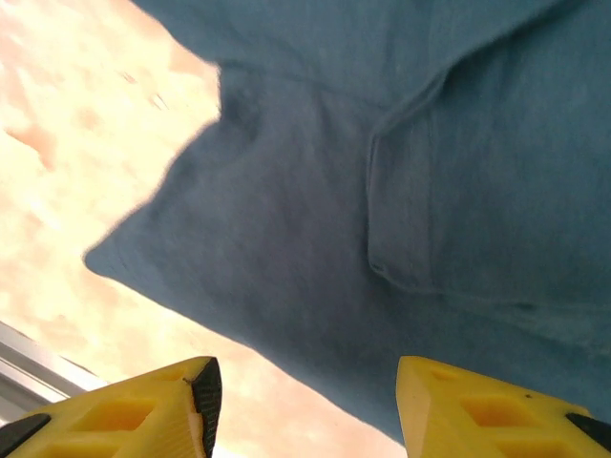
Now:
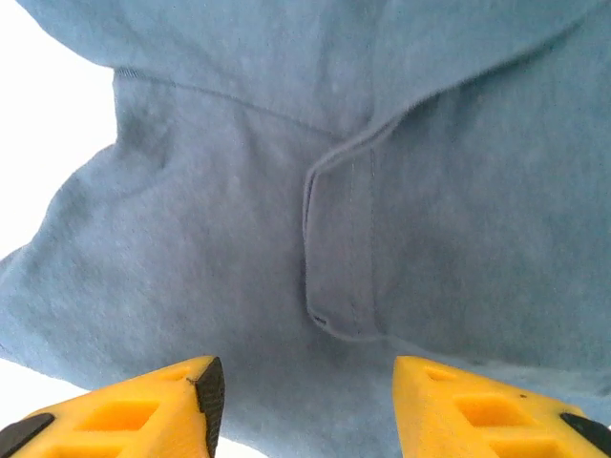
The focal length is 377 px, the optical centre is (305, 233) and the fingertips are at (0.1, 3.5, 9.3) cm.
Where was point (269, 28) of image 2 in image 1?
[343, 22]
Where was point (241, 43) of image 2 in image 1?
[319, 36]
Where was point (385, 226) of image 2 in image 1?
[440, 186]
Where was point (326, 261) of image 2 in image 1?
[386, 219]
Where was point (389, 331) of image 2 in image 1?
[444, 284]
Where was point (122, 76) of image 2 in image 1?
[226, 68]
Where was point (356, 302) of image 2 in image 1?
[413, 258]
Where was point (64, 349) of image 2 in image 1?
[171, 280]
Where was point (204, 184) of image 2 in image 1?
[285, 153]
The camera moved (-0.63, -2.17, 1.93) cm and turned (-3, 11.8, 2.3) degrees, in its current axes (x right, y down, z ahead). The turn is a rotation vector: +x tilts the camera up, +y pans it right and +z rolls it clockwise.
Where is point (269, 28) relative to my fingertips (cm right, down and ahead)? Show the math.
Match in image 1: (343, 22)
Lens distortion: small
Corrected for the turn = (343, 22) rotated by (3, -11.8, -2.3) degrees = (256, -5)
Disparity in y = -5 - 28 = -33 px
Pixels from centre = -5 - 233 = -238 px
Depth = (focal length · move down - pixels from centre · move ahead) / disparity = (377 · (-2.17) - (-238) · 1.93) / (-33) = (-818.09 - (-459.34)) / (-33) = -358.75 / (-33) = 10.9 cm
Right of the camera = (x - centre x) · depth / focal length = (269 - 305) · 10.9 / 377 = -1.0 cm
Down from the camera = (y - centre y) · depth / focal length = (28 - 233) · 10.9 / 377 = -5.9 cm
From the fingertips = (right, down, depth) - fingertips = (-1.0, -5.9, 10.9) - (0.1, 3.5, 9.3) = (-1.1, -9.4, 1.6) cm
Between the fingers? no
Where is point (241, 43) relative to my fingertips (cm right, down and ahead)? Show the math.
Match in image 1: (319, 36)
Lens distortion: small
Corrected for the turn = (319, 36) rotated by (3, -11.8, -2.3) degrees = (231, 8)
Disparity in y = 8 - 43 = -35 px
Pixels from centre = 8 - 233 = -225 px
Depth = (focal length · move down - pixels from centre · move ahead) / disparity = (377 · (-2.17) - (-225) · 1.93) / (-35) = (-818.09 - (-434.25)) / (-35) = -383.84 / (-35) = 11.0 cm
Right of the camera = (x - centre x) · depth / focal length = (241 - 305) · 11.0 / 377 = -1.9 cm
Down from the camera = (y - centre y) · depth / focal length = (43 - 233) · 11.0 / 377 = -5.5 cm
From the fingertips = (right, down, depth) - fingertips = (-1.9, -5.5, 11.0) - (0.1, 3.5, 9.3) = (-2.0, -9.0, 1.7) cm
Between the fingers? no
